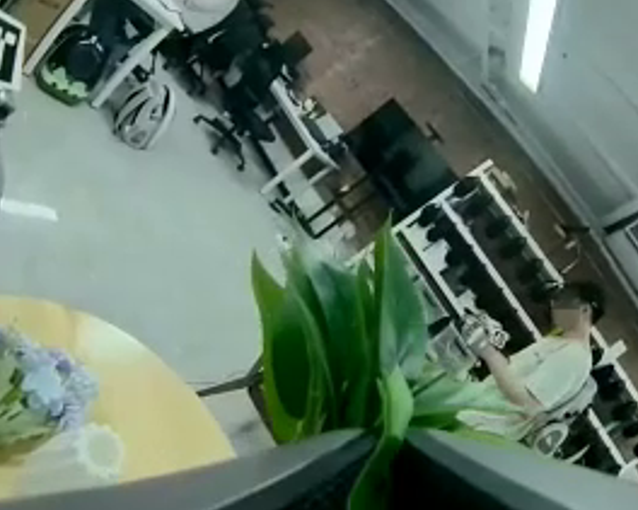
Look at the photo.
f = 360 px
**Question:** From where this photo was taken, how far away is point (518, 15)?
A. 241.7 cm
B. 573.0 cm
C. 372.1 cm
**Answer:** A. 241.7 cm

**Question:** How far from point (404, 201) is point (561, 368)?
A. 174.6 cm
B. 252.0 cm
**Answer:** B. 252.0 cm

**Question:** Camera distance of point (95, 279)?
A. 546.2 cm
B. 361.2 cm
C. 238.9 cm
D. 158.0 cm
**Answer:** D. 158.0 cm

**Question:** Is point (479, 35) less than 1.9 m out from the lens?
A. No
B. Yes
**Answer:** A. No

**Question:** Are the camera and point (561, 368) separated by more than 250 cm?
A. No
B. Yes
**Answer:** A. No

